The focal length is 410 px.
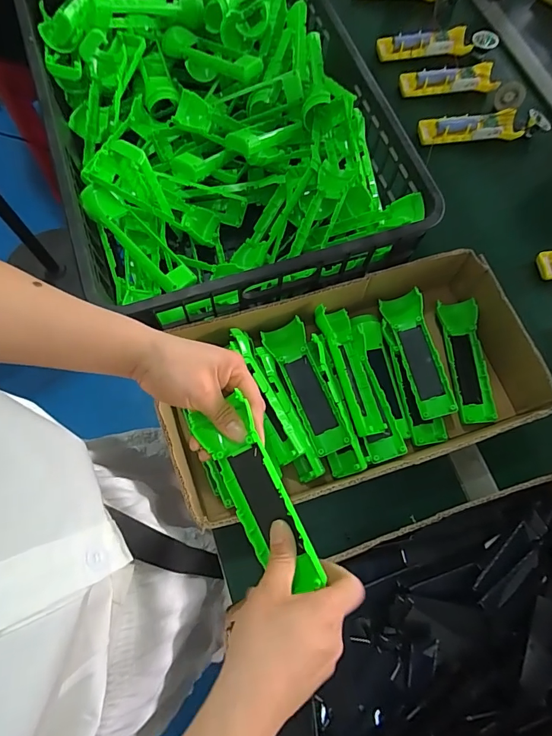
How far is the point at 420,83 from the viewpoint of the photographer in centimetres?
73.1

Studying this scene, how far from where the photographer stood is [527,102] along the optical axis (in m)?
0.730

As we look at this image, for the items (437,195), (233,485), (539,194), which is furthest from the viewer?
(539,194)

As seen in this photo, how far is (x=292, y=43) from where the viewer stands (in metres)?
0.633

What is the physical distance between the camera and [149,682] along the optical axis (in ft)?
1.079

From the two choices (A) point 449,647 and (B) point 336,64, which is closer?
(A) point 449,647

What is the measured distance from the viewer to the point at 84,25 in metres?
0.579

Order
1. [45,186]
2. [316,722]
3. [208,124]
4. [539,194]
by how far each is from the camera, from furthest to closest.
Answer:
[45,186]
[539,194]
[208,124]
[316,722]

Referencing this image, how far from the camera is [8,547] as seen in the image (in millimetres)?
189

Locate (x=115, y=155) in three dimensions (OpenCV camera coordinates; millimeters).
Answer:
(-175, -232, 449)

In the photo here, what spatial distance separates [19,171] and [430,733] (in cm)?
156.6

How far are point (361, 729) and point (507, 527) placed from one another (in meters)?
0.245

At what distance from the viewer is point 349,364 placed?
51.4 centimetres

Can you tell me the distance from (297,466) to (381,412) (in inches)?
4.72

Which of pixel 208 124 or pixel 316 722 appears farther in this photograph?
pixel 208 124

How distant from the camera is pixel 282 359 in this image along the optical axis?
0.502 m

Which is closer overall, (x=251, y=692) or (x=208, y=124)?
(x=251, y=692)

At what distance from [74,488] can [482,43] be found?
39.80 inches

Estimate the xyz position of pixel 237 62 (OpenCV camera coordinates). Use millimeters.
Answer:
(-54, -433, 582)

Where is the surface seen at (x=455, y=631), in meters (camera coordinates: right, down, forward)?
(0.180, 0.264, 0.412)

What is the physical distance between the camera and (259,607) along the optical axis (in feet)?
0.918

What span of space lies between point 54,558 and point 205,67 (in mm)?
679

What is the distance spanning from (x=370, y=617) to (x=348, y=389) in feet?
0.768
